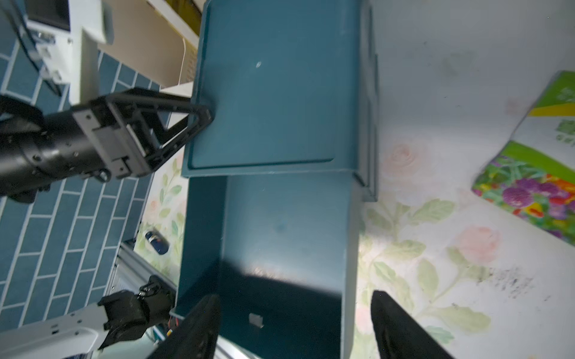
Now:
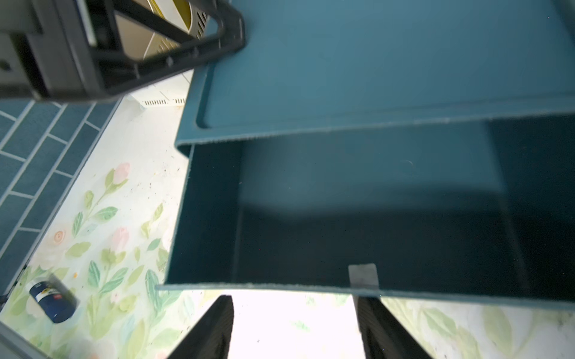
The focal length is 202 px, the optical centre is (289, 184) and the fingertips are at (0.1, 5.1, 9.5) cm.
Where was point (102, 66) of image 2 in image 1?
[149, 161]
